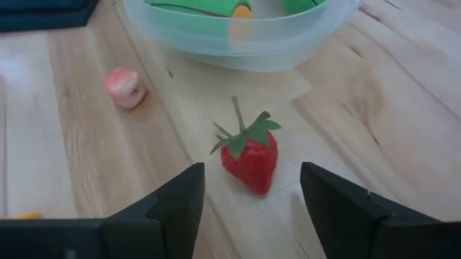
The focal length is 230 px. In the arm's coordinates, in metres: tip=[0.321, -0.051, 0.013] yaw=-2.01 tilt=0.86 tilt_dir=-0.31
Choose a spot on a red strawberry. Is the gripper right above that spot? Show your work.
Red strawberry: at (248, 154)
Spot straight below the gripper: (255, 179)
Error right in the picture ≈ -0.002 m
Error up in the picture ≈ 0.010 m
Picture right, in the arm's axes = (cos(yaw), sin(yaw)) = (cos(-2.01), sin(-2.01)) = (-0.425, -0.905)
Picture up, in the arm's axes = (-sin(yaw), cos(yaw)) = (0.905, -0.425)
Move = error right * picture right + error up * picture up = -0.002 * (-0.425, -0.905) + 0.010 * (0.905, -0.425) = (0.010, -0.002) m
Goal = tip + move = (0.321, -0.051) + (0.010, -0.002) = (0.331, -0.053) m
Distance to move = sqrt(0.010^2 + (-0.002)^2) = 0.010 m
Lined up (within 0.02 m)? 0.010 < 0.02, so yes
